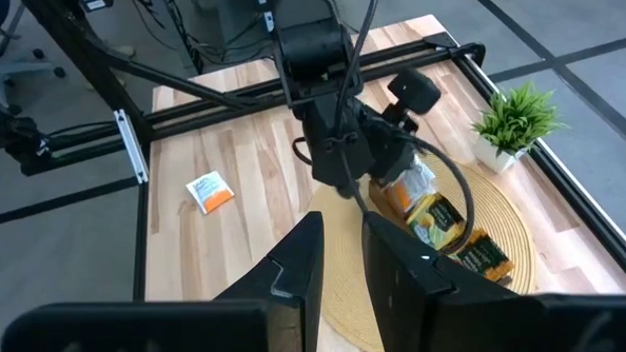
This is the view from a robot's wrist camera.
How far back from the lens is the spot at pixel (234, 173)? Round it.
It's about 69 centimetres away.
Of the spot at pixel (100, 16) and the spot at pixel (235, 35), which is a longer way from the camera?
The spot at pixel (100, 16).
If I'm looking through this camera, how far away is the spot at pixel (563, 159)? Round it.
156 centimetres, roughly.
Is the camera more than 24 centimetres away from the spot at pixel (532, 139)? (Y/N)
Y
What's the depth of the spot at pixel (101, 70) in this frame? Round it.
Approximately 61 centimetres.
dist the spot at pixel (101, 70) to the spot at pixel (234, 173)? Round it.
I get 30 centimetres.
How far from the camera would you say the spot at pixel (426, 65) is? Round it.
Looks like 80 centimetres.
